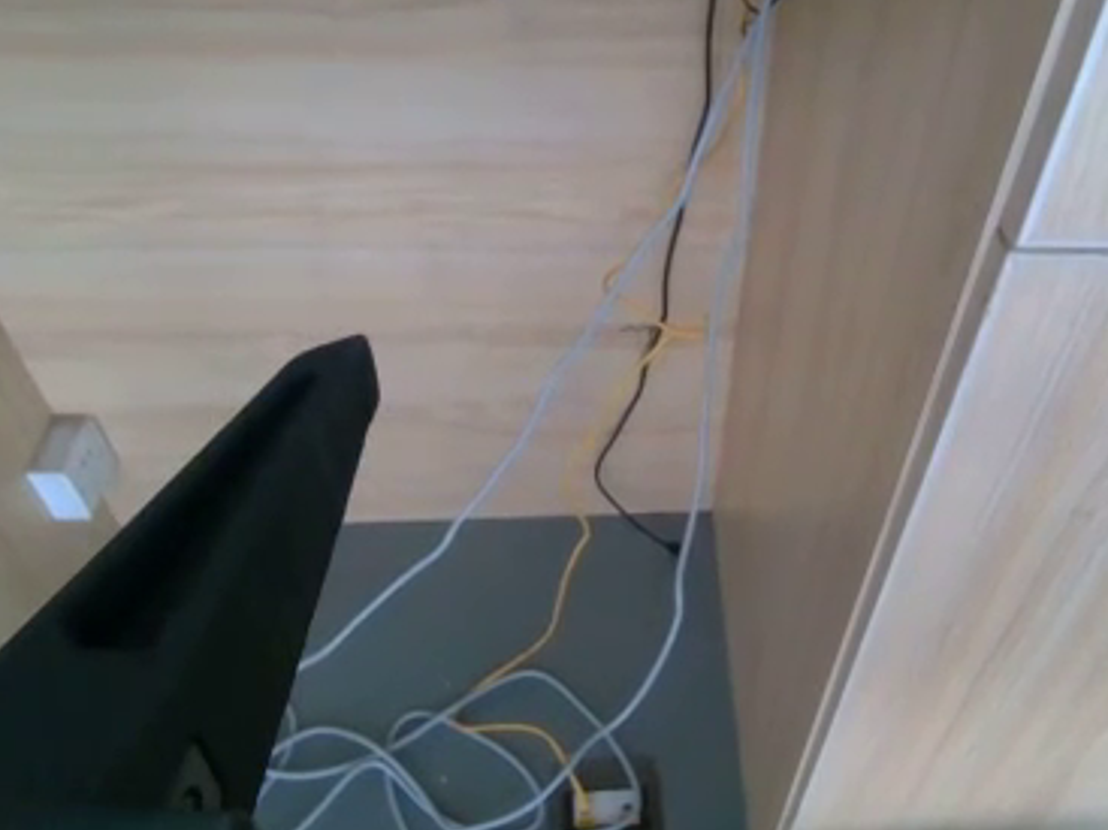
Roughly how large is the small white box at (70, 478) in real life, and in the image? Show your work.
Real size ≈ 10.8 cm
Edges: (52, 518), (96, 422)
Apparent size = √((96 − 52)² + (518 − 422)²) = 106 px
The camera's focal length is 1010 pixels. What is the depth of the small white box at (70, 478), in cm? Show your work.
Distance = focal length × real size ÷ apparent size = 1010 × 10.8 ÷ 106 = 102.9 cm
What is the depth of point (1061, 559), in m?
0.56
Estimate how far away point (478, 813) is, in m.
1.05
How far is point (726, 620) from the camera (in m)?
1.19
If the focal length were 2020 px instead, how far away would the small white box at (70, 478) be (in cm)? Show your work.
Distance = focal length × real size ÷ apparent size = 2020 × 10.8 ÷ 106 = 205.8 cm
